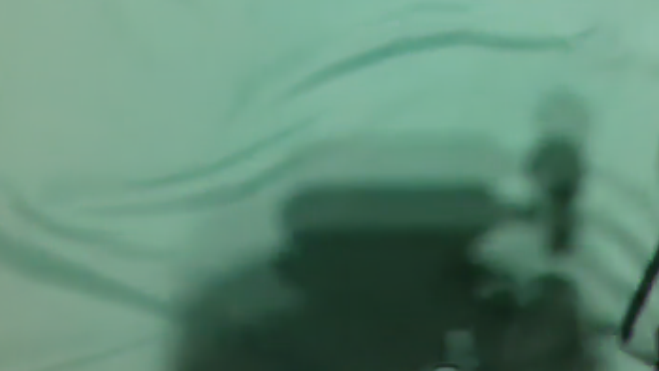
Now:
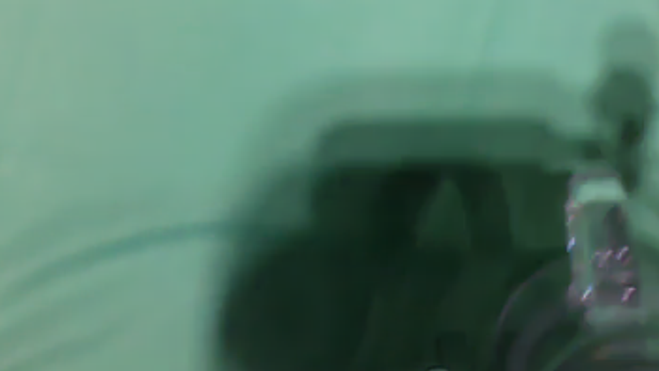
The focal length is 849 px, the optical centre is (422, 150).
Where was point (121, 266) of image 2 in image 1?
[369, 74]
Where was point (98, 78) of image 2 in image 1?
out of view
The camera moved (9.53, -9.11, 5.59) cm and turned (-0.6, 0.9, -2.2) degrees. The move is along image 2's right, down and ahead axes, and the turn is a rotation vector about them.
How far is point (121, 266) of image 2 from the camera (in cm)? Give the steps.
Same point in image 1: (369, 74)
Lens distortion: small
Corrected for the turn = (369, 74) rotated by (0.6, -0.9, 2.2) degrees = (359, 63)
Shift in x = 359 − 121 = 238 px
Pixels from centre = 359 − 422 = -63 px
Depth = (focal length × move right − pixels from centre × move ahead) ÷ shift = (849 × 9.53 − (-63) × 5.59) ÷ 238 = (8090.97 − (-352.17)) ÷ 238 = 8443.14 ÷ 238 = 35.5 cm
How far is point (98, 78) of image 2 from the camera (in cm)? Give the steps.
Same point in image 1: out of view, so can't triangulate
Depth by eye ≈ 34.7 cm
